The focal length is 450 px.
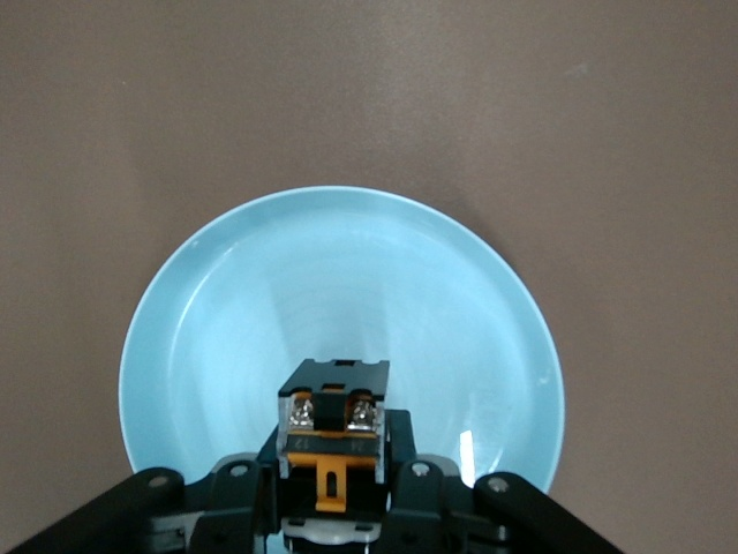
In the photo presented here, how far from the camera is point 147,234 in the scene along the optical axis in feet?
0.667

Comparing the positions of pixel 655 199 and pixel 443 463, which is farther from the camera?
pixel 655 199

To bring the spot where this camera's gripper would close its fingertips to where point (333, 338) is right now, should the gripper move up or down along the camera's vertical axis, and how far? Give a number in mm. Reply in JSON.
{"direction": "up", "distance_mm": 37}

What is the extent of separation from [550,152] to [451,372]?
0.103 m

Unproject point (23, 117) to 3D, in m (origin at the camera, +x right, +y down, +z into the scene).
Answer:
(-0.158, -0.075, 0.201)

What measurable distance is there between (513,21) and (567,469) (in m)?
0.197

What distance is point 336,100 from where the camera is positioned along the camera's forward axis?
0.191 meters

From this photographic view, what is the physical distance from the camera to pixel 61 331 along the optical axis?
0.693ft

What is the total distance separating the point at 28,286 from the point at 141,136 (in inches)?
3.56

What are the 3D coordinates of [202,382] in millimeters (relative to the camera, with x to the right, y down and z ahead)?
(-78, 46, 205)

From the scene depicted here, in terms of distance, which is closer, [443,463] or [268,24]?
[443,463]

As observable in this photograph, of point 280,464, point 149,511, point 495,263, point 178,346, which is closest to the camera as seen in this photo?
point 149,511

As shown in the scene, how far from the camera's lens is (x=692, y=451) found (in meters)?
0.199

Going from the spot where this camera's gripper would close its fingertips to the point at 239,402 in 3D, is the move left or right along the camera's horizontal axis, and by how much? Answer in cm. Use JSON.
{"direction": "left", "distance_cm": 5.1}

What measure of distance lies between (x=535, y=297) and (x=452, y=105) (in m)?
0.090

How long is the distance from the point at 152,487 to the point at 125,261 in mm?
130

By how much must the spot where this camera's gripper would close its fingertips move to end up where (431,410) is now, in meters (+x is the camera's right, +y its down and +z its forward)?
(0.037, -0.005, 0.034)

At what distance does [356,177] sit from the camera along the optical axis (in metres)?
0.195

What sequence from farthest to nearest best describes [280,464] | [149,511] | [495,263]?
[495,263] > [280,464] > [149,511]

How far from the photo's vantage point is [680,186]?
0.611 feet

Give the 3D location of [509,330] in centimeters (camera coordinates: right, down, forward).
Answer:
(5.7, 2.0, 18.8)

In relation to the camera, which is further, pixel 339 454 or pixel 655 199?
pixel 655 199

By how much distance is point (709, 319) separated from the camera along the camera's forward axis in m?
0.192

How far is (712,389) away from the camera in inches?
7.67

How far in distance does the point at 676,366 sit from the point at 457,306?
0.101 m

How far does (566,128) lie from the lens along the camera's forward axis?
0.187 m

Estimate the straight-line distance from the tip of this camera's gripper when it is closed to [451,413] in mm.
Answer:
57
